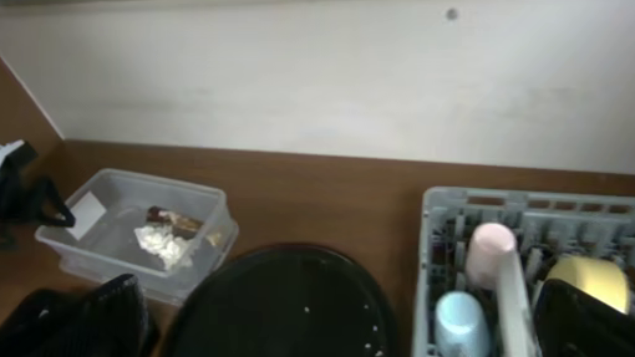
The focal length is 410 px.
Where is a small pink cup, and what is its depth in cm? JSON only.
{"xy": [493, 241], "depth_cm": 58.3}
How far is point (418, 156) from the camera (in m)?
0.890
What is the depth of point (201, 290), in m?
0.695
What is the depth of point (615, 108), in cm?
71.2
